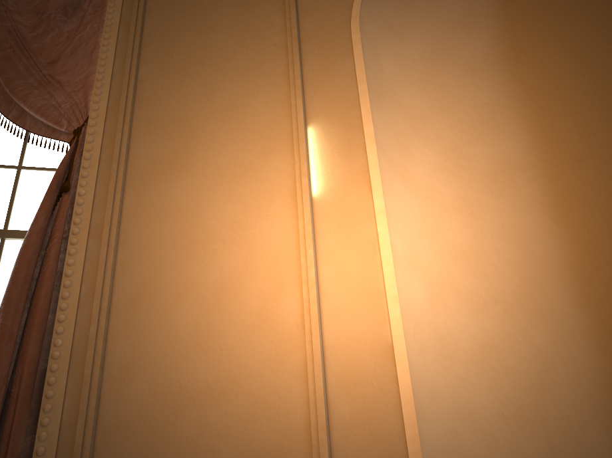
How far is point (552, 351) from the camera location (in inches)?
62.0

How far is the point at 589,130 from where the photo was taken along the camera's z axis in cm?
184

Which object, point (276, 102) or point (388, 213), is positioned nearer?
point (388, 213)

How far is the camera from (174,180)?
1.99 metres

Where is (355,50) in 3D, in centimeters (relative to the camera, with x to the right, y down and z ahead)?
(16, -57, 193)

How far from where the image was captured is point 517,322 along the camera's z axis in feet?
5.34

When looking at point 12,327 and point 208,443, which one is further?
point 12,327

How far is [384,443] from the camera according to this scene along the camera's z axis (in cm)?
129

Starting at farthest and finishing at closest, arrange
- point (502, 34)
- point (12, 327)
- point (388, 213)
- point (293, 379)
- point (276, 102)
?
point (502, 34)
point (276, 102)
point (12, 327)
point (388, 213)
point (293, 379)

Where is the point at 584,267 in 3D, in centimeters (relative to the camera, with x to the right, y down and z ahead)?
(81, 11, 167)

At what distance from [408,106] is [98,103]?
1155mm

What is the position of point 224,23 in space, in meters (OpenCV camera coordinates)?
(-0.31, -0.78, 2.32)

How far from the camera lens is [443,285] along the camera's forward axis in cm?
163

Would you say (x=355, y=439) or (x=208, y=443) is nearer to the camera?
(x=355, y=439)

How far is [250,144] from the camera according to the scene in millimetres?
1951

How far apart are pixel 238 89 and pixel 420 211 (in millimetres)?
805

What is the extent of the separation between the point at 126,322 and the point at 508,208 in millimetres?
1215

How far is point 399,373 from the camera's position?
1.35m

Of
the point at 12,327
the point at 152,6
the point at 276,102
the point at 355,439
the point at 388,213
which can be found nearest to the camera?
the point at 355,439

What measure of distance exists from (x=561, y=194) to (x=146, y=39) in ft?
5.50

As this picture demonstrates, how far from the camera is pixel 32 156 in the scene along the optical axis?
244cm

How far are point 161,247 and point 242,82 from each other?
0.67 meters

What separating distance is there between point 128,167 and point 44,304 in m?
0.55
